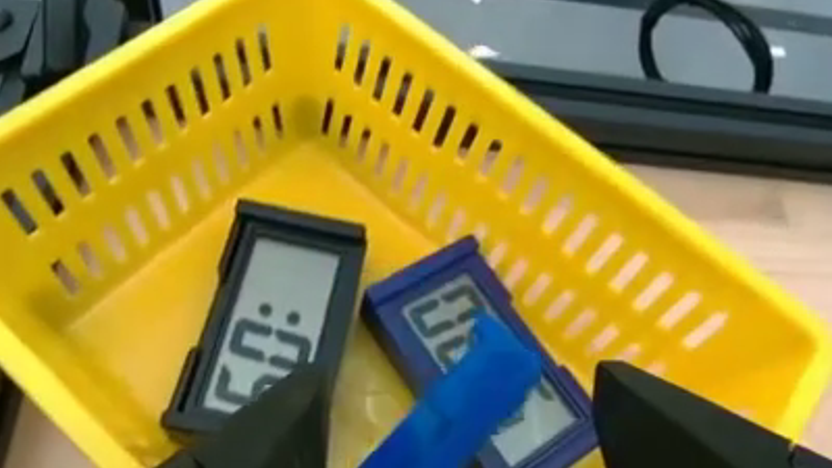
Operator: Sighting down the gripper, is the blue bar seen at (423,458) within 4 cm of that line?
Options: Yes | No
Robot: Yes
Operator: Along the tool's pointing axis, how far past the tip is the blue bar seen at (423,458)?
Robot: 0.8 cm
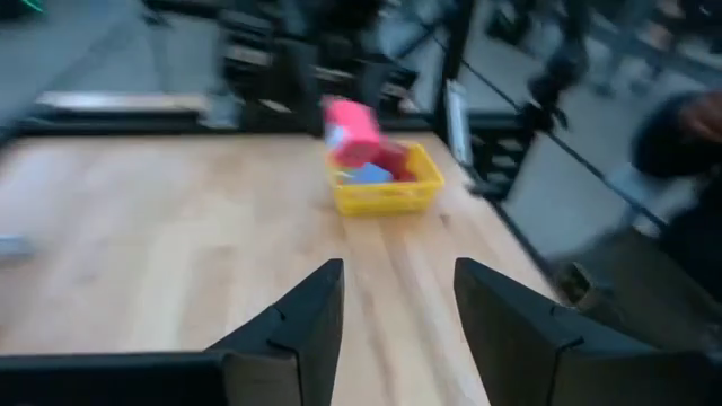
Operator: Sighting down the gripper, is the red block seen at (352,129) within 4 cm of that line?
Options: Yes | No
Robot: Yes
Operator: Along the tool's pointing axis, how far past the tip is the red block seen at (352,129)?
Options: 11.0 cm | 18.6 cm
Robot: 18.6 cm
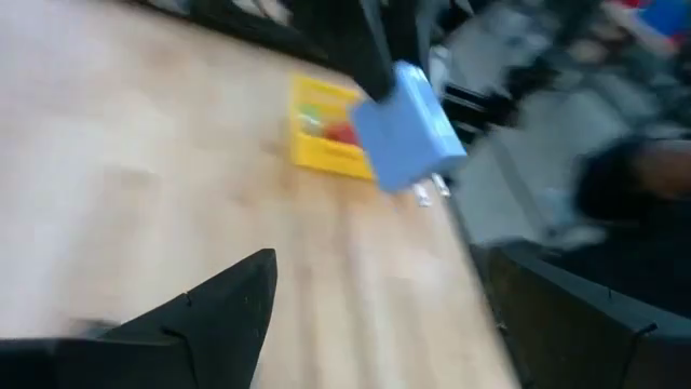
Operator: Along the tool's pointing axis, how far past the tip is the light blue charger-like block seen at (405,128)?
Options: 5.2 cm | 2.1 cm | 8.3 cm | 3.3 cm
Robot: 8.3 cm
